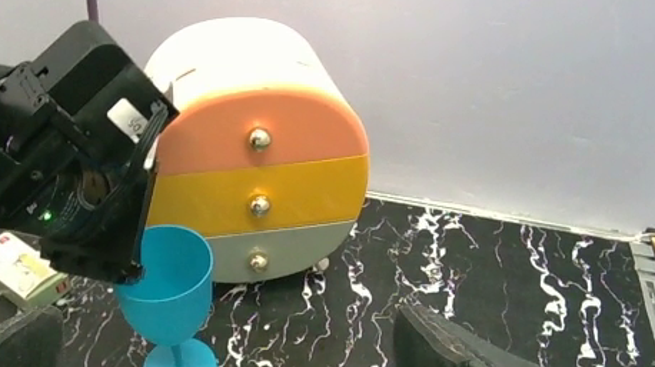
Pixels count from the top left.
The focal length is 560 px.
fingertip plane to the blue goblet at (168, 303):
17.0 cm
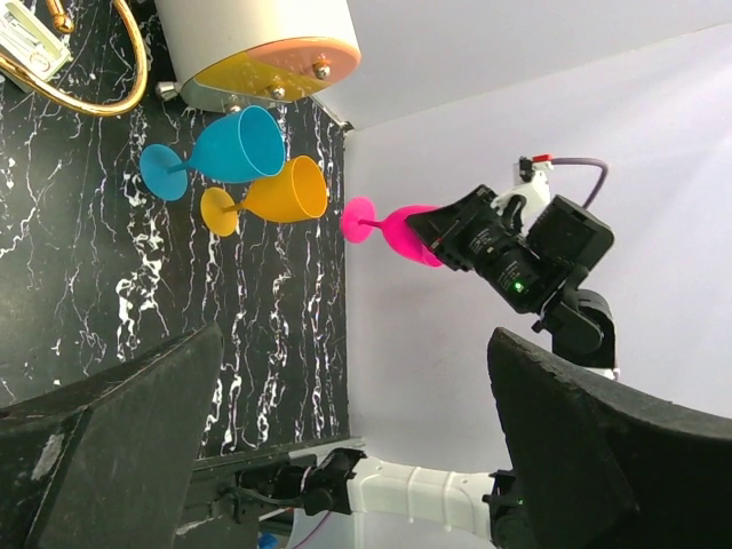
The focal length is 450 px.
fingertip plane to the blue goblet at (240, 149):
33.3 cm
